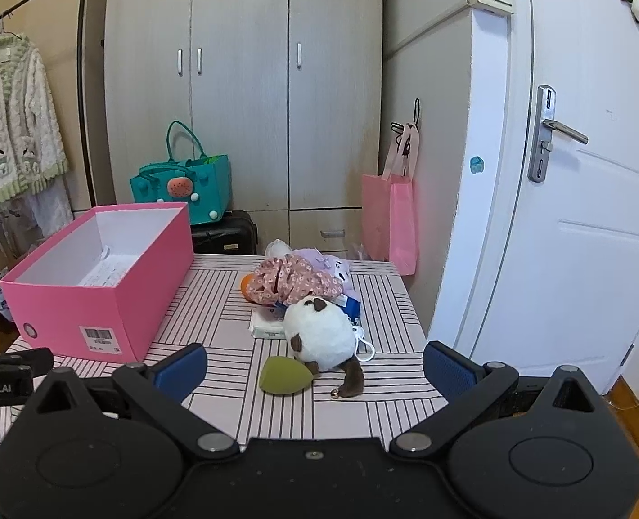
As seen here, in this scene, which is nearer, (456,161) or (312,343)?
(312,343)

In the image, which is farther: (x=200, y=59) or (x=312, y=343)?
(x=200, y=59)

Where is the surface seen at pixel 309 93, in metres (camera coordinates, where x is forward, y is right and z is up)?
(1.123, -0.033, 0.605)

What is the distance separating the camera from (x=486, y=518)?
3.5cm

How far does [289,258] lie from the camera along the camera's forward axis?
42.6 centimetres

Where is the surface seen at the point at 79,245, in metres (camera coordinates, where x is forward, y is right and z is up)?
(0.487, -0.425, 0.029)

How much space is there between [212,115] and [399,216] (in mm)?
759

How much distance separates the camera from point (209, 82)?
3.421 feet

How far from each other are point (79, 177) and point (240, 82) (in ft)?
2.730

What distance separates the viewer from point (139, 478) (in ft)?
0.133

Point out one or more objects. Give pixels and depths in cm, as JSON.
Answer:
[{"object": "striped tablecloth", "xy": [227, 301], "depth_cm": 48.2}, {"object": "tissue pack", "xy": [266, 327], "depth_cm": 40.4}]

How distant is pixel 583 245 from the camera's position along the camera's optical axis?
69.9 cm

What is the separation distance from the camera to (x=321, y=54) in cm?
106.0

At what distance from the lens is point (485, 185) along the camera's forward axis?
0.655m

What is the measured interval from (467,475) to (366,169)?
4.306ft

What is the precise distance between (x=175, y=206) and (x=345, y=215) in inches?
35.13

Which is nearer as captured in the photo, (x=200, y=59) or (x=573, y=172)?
(x=573, y=172)

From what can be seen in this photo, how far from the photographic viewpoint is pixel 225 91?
1067 mm
